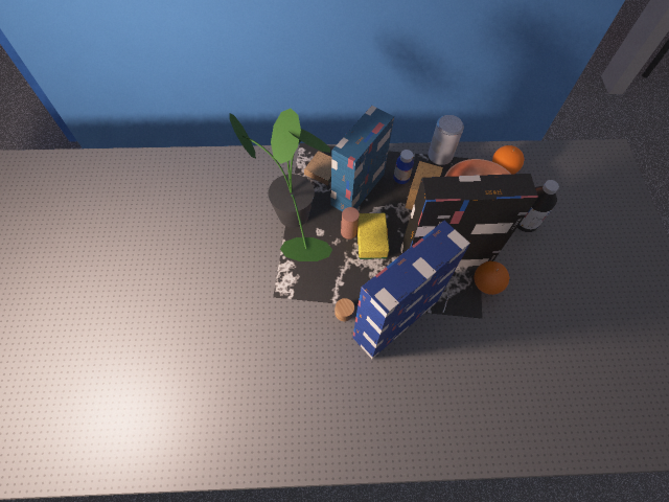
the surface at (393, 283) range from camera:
785 mm
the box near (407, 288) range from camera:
782 mm
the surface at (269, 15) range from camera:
1311 mm
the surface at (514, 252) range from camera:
1131 mm
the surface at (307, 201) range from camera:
1072 mm
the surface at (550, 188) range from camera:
1033 mm
